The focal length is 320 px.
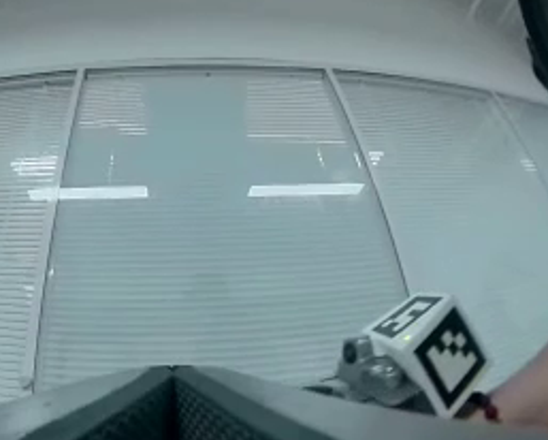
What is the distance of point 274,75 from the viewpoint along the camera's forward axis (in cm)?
128.9

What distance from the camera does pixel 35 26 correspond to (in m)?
1.102

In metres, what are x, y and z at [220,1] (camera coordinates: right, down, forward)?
(-0.208, -1.123, 1.450)

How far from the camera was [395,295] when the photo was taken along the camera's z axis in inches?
39.83

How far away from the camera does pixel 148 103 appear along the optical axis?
1075mm

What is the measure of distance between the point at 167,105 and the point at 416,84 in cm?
119.0

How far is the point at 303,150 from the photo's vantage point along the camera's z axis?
115.2 centimetres

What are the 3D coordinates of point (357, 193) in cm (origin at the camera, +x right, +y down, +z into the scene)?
(28.4, -8.8, 113.6)

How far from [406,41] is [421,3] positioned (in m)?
0.665

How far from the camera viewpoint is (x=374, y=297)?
3.243 feet

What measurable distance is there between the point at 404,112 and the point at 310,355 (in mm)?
1085

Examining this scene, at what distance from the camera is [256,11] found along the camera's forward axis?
1.467 metres

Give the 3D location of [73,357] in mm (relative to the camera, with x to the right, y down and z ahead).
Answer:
(-488, 369, 679)

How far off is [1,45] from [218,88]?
1080 mm

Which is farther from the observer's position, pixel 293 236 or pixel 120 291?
pixel 293 236

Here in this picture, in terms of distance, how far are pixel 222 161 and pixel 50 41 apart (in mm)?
1013

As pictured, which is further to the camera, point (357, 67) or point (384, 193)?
point (357, 67)

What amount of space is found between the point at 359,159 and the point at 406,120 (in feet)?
1.212

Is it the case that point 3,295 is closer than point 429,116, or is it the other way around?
point 3,295

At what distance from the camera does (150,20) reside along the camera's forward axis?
126.9 cm

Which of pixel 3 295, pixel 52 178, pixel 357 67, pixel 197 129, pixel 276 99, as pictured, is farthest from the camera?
pixel 357 67

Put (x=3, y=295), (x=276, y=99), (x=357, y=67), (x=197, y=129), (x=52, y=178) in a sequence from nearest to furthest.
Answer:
(x=3, y=295) < (x=52, y=178) < (x=197, y=129) < (x=276, y=99) < (x=357, y=67)

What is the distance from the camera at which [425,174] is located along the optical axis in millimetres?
1272
